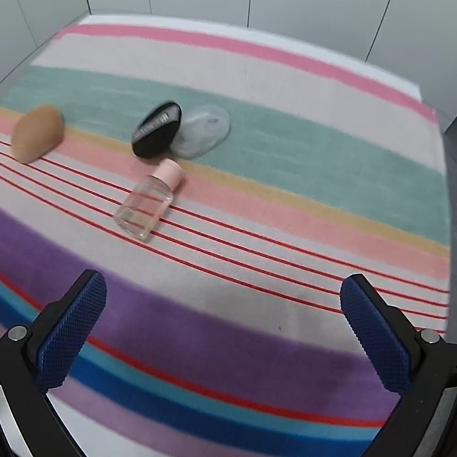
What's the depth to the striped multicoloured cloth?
157 mm
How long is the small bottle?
63 mm
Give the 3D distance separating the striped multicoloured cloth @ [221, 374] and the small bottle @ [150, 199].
133 mm
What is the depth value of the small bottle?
201 mm
